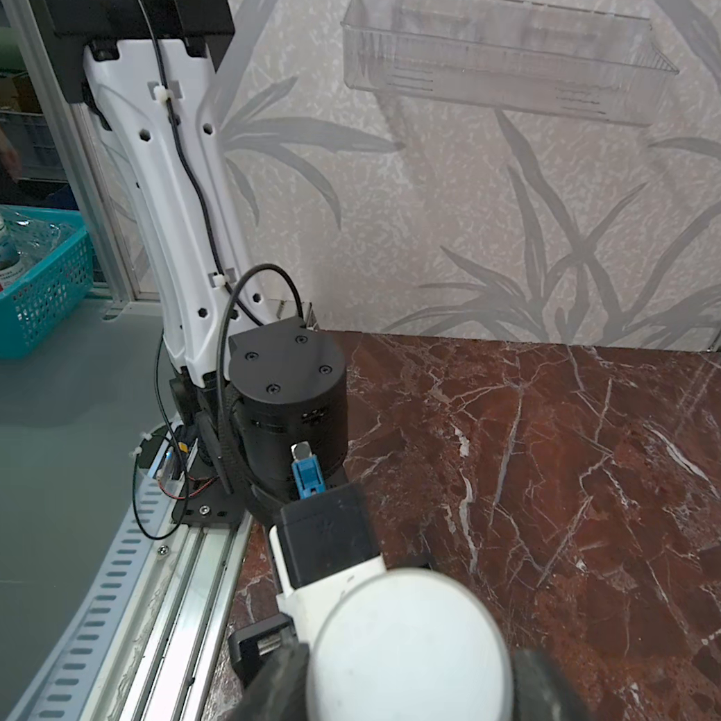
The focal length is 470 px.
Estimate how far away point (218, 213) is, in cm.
31.5
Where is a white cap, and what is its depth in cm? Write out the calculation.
Pixel: (410, 691)
Opposite edges: (307, 689), (511, 689)
Size in the image = 511 - 307 = 204 px
Physical size ≈ 3.4 cm
Distance = focal length × physical size / size in the image = 470 × 3.4 / 204 = 7.8 cm
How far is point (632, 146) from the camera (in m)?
0.64
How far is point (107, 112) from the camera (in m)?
0.28
